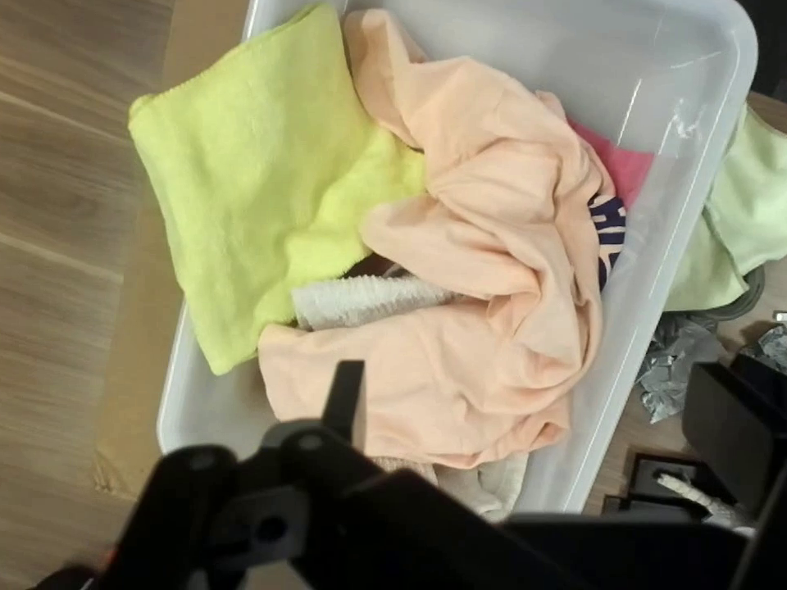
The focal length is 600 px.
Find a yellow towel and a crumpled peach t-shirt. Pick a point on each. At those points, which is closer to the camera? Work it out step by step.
Yellow towel: pixel (256, 188), depth ≈ 32.8 cm
Crumpled peach t-shirt: pixel (518, 179), depth ≈ 36.4 cm
Comparison: 32.8 < 36.4
Closer to the camera: yellow towel
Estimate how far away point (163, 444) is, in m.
0.375
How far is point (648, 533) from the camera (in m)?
0.093
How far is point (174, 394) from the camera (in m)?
0.368
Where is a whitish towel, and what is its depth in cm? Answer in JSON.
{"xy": [370, 299], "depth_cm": 36.2}
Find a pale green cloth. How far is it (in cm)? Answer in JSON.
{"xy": [768, 201], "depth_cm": 67.2}
